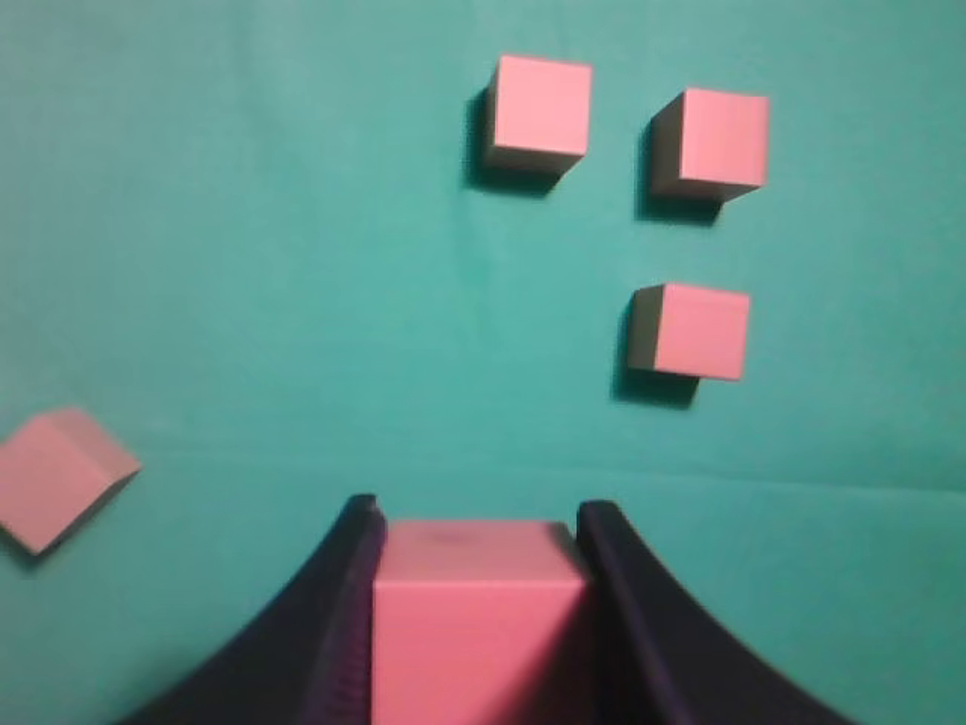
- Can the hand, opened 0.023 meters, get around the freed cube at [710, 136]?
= No
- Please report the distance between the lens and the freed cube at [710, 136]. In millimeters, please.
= 241
